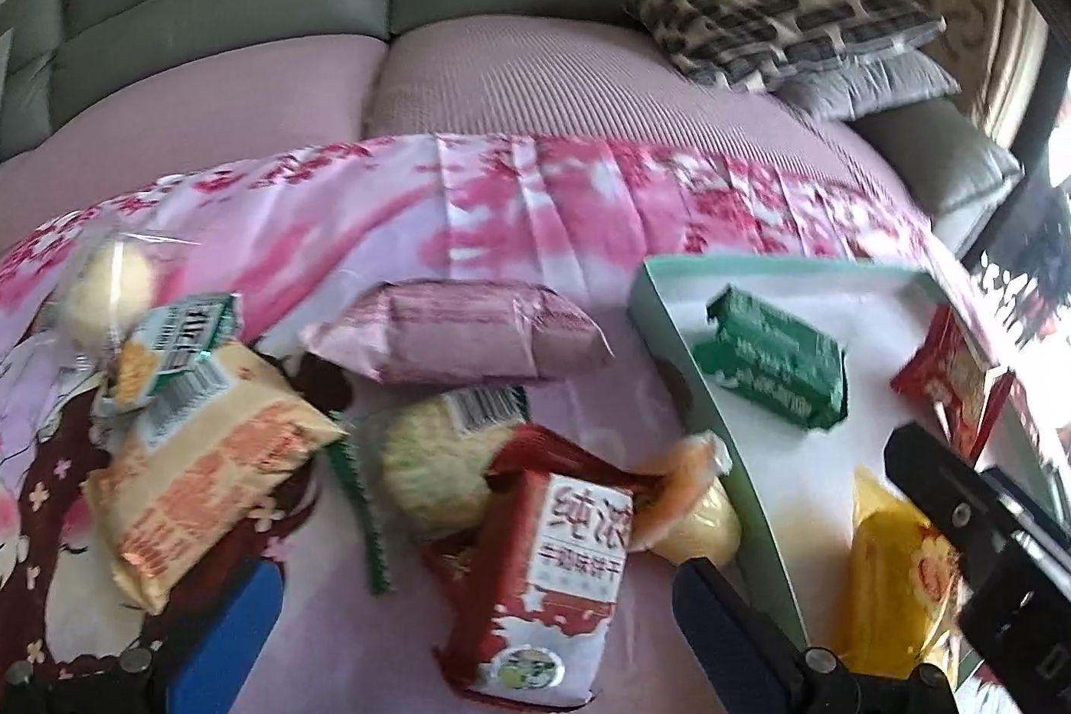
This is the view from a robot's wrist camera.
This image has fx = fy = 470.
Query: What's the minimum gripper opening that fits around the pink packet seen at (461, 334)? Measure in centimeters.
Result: Something like 3.7 cm.
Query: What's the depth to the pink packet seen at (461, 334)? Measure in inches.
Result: It's roughly 6.0 in from the lens.
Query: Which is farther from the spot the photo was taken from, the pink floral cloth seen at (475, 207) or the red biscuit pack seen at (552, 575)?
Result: It's the pink floral cloth.
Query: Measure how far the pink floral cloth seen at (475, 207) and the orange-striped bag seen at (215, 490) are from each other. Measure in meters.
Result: approx 0.205 m
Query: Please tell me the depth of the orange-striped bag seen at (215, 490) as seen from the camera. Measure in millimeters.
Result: About 136 mm from the camera.
